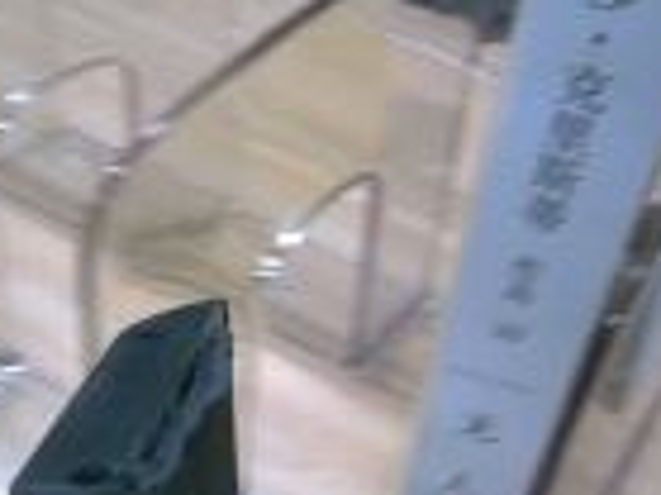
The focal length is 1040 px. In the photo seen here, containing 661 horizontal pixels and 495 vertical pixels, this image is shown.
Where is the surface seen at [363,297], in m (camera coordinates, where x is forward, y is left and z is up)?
(0.317, -0.011, -0.016)

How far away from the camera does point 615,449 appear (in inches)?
11.20

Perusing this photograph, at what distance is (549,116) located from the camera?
0.084 meters

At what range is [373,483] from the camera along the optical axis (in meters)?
0.270

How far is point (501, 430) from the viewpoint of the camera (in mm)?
108

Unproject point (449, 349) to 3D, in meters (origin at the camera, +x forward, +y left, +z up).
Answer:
(0.103, -0.012, -0.010)

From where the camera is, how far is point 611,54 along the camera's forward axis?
79mm

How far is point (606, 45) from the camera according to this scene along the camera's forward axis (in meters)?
0.079

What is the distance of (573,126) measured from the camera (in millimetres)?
84

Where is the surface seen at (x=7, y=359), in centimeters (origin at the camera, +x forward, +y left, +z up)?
(29.7, 9.0, -3.2)

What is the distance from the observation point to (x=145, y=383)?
0.272ft

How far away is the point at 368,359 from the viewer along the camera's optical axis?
0.304 metres
